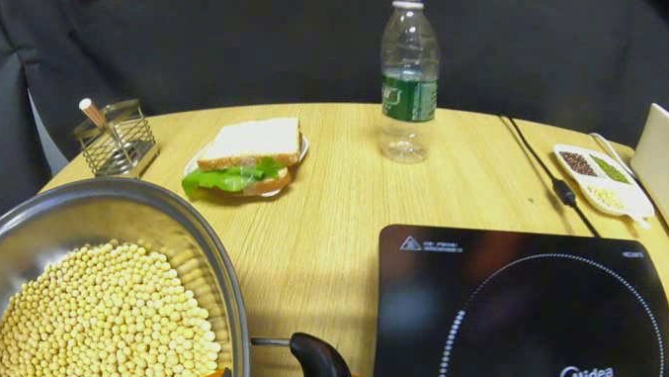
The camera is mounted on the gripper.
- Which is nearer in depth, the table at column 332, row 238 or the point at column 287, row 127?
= table at column 332, row 238
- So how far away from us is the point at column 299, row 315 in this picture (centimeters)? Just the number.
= 20.1
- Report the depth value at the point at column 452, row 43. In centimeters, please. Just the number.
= 52.5
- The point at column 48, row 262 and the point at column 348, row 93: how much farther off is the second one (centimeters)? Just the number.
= 44.3
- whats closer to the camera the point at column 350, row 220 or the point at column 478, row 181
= point at column 350, row 220
